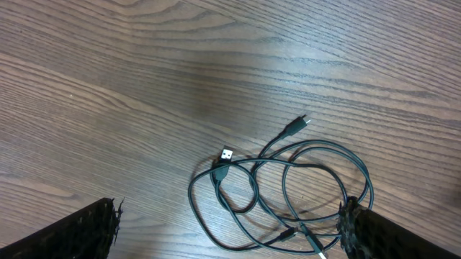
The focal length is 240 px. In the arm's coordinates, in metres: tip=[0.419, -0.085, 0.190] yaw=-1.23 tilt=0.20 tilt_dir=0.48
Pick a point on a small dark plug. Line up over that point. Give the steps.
Small dark plug: at (299, 124)
Where the gripper would land: (235, 116)
Error right in the image ≈ 0.075 m
Error up in the image ≈ -0.006 m
Image right, in the arm's axes = (cos(yaw), sin(yaw)) = (cos(-1.23), sin(-1.23)) = (0.334, -0.942)
Image up, in the arm's axes = (-sin(yaw), cos(yaw)) = (0.942, 0.334)
Move = error right × image right + error up × image up = 0.075 × (0.334, -0.942) + (-0.006) × (0.942, 0.334) = (0.019, -0.073) m
Goal = tip + move = (0.419, -0.085) + (0.019, -0.073) = (0.438, -0.158) m
Length of the move = √(0.019² + (-0.073)²) = 0.075 m
Already lined up (within 0.02 m)? 0.075 ≥ 0.02, so no
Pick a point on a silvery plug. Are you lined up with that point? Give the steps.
Silvery plug: at (226, 154)
Where the gripper would land: (235, 116)
Error right in the image ≈ -0.009 m
Error up in the image ≈ -0.048 m
Image right, in the arm's axes = (cos(yaw), sin(yaw)) = (cos(-1.23), sin(-1.23)) = (0.334, -0.942)
Image up, in the arm's axes = (-sin(yaw), cos(yaw)) = (0.942, 0.334)
Move = error right × image right + error up × image up = -0.009 × (0.334, -0.942) + (-0.048) × (0.942, 0.334) = (-0.048, -0.008) m
Goal = tip + move = (0.419, -0.085) + (-0.048, -0.008) = (0.371, -0.093) m
Length of the move = √((-0.048)² + (-0.008)²) = 0.049 m
Lined up (within 0.02 m)? 0.049 ≥ 0.02, so no
